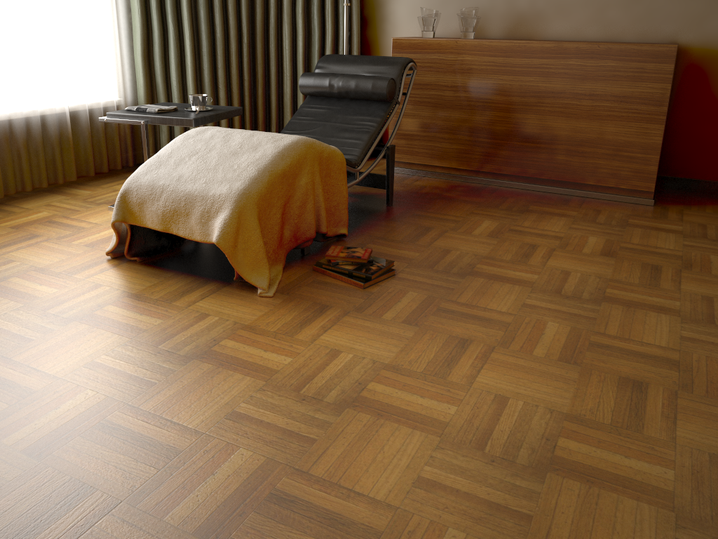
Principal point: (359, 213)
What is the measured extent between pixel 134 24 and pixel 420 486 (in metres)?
3.52

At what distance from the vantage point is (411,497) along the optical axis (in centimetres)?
133

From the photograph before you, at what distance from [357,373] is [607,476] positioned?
2.31ft

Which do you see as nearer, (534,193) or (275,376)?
(275,376)

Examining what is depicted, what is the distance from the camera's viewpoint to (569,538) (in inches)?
48.5

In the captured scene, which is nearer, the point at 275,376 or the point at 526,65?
the point at 275,376

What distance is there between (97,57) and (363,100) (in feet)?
5.51

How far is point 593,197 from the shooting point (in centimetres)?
372

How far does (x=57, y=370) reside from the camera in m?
1.79

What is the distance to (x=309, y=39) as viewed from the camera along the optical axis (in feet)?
14.2

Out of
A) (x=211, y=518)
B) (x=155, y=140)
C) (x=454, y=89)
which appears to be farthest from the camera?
(x=155, y=140)

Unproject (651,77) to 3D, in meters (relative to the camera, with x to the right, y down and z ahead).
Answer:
(1.61, -0.75, 3.40)

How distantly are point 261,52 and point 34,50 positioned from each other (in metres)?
1.41

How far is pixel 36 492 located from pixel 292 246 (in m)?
1.43

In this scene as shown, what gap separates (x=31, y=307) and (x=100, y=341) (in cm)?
41

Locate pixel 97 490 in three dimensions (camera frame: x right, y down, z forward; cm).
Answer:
(-56, 60, 133)

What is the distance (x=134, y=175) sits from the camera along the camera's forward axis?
2.52m

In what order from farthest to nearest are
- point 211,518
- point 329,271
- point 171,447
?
point 329,271 > point 171,447 > point 211,518

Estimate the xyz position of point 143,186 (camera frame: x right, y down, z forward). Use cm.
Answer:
(-86, -11, 246)

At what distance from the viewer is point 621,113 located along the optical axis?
3518 millimetres

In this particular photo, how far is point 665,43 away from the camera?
3.50 meters

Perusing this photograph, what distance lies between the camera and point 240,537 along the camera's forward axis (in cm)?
122
